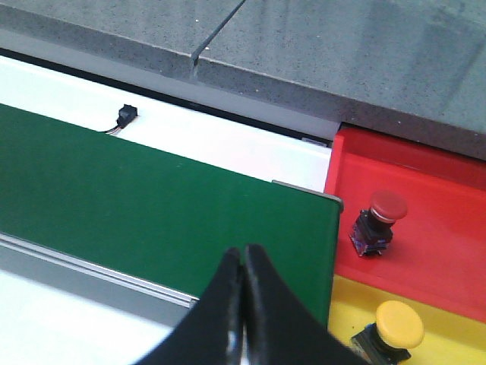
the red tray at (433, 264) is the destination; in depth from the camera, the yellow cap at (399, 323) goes farther
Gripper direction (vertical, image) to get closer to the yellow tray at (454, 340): down.
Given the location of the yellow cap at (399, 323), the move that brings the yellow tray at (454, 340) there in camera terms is 9 centimeters to the left, 5 centimeters up and 7 centimeters back.
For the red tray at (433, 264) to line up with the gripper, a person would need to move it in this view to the left.
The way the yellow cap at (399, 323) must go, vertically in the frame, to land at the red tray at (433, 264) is up.
